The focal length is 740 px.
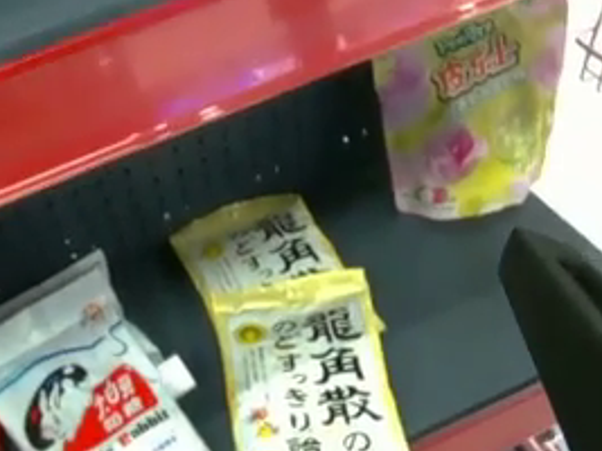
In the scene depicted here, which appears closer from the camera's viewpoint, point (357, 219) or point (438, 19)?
point (438, 19)

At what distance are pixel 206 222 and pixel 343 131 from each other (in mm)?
158

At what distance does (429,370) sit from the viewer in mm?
621

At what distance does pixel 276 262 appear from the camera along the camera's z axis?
67.6cm

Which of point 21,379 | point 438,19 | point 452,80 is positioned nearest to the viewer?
point 438,19

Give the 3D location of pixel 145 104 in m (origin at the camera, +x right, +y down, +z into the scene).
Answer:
(-0.051, -0.039, 0.243)

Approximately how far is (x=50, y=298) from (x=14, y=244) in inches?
2.71

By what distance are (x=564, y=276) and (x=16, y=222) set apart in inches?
22.84

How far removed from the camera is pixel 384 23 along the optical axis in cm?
27.0

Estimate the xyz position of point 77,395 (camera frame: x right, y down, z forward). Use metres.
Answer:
(-0.175, 0.134, 0.561)

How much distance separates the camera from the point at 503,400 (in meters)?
0.61

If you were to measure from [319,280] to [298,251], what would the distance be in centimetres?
3.9

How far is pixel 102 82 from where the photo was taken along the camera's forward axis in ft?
0.78

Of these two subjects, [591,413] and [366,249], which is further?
[366,249]

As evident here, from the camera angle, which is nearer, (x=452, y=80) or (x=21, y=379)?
(x=21, y=379)

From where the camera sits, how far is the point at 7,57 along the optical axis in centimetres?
22.7

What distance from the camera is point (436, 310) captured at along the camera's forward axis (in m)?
0.66

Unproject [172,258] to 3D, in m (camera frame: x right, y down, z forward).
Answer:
(-0.124, 0.032, 0.708)

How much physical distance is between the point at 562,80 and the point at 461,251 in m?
0.19

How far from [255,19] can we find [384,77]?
426 millimetres

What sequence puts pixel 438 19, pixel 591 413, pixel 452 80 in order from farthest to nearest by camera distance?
pixel 452 80
pixel 438 19
pixel 591 413

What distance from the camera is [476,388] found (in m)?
0.61

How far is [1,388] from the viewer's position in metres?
0.56
